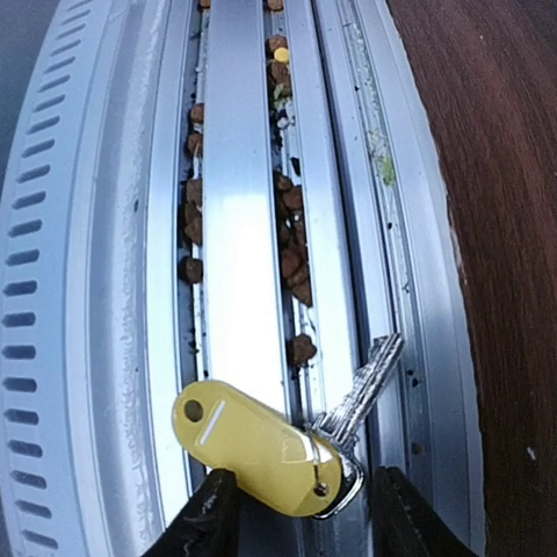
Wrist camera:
- State the lateral offset of the aluminium rail at [236, 232] with respect to the gripper tips. Report lengths in cm.
- Left by 1.9 centimetres.
- Robot, how far up or down in your own frame do you need to shift to line up with the aluminium rail at [236, 232], in cm?
- Up by 5.4 centimetres.
- How far must the end effector move forward until its tips are level with the aluminium rail at [236, 232], in cm?
- Around 4.2 centimetres.
